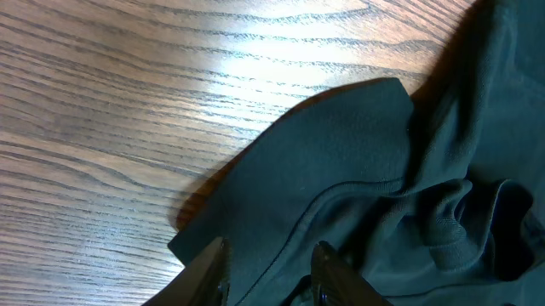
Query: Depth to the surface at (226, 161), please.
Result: Approximately 15.9cm.
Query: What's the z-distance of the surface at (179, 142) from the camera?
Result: Approximately 14.9cm.
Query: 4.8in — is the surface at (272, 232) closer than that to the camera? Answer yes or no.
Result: No.
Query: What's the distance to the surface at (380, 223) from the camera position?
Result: Approximately 17.5cm.
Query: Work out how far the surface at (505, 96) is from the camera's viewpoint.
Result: Approximately 18.9cm.
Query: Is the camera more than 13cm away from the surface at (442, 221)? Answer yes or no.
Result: Yes.
